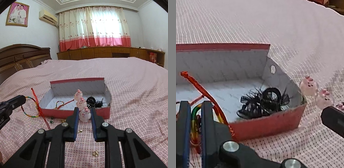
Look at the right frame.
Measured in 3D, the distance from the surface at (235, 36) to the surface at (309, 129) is 38.6 cm.
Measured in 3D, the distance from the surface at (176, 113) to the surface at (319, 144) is 24.3 cm.
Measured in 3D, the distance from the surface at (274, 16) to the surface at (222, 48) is 57.8 cm.
